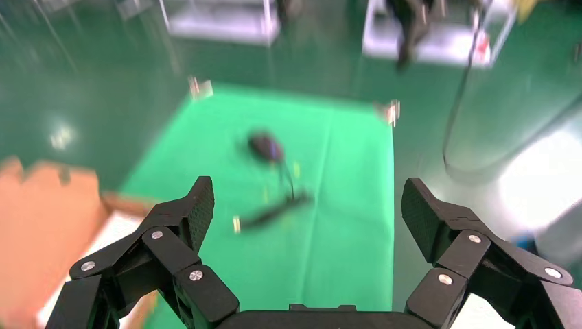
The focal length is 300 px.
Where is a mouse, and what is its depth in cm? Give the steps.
Pixel: (263, 144)
Opposite edges: (258, 155), (275, 138)
Size in pixels = sqrt((275 - 258)^2 + (155 - 138)^2) = 24 px
Actual size ≈ 5.6 cm
Distance = focal length * actual size / size in pixels = 300 * 5.6 / 24 = 70.0 cm
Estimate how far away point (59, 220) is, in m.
0.554
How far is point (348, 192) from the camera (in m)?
0.606
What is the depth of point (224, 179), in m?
0.623
